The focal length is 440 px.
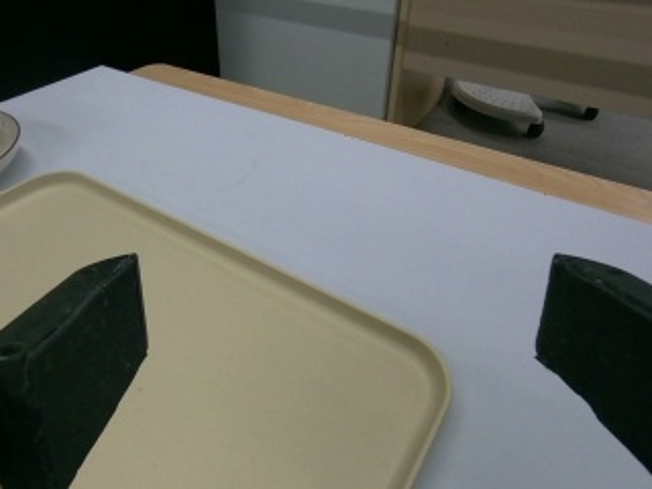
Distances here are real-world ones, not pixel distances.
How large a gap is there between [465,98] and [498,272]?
1.69 m

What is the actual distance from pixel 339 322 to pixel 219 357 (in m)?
0.07

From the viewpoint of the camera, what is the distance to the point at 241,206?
36.4 centimetres

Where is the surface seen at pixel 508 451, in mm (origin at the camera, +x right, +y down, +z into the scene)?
(89, 101, 220)

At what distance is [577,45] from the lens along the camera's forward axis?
118.1cm

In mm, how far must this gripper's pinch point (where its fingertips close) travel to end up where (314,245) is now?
219

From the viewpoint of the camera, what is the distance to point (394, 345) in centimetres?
26.0

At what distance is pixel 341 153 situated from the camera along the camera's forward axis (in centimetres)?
43.8

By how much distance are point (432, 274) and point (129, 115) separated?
38.8 cm

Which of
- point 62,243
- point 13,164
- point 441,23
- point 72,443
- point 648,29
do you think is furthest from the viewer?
point 441,23

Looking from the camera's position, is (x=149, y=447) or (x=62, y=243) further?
(x=62, y=243)

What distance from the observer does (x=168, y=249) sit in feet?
1.05

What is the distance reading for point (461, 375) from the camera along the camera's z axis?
25.1cm

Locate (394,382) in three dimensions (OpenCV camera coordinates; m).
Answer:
(0.037, 0.075, 0.244)

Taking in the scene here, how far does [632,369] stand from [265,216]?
0.983ft

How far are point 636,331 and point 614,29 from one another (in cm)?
135.6

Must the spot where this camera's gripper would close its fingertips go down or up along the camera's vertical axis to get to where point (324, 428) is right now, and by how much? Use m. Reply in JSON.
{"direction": "down", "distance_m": 0.086}

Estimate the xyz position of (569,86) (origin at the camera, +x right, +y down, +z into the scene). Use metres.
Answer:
(0.666, -0.434, 1.247)

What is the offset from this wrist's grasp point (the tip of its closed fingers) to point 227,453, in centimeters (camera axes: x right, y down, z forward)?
(-5.0, 9.4, 9.7)

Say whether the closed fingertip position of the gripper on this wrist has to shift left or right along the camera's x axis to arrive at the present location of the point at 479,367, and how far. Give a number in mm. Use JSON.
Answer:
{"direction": "right", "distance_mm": 84}

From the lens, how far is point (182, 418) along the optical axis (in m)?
0.22

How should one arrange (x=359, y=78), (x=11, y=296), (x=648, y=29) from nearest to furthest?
(x=11, y=296)
(x=648, y=29)
(x=359, y=78)

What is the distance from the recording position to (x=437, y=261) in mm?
323

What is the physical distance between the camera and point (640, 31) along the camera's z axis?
1.11 meters

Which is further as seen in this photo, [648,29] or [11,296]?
[648,29]

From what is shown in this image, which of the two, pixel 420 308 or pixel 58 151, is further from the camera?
pixel 58 151

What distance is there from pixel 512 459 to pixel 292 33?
1.54 meters
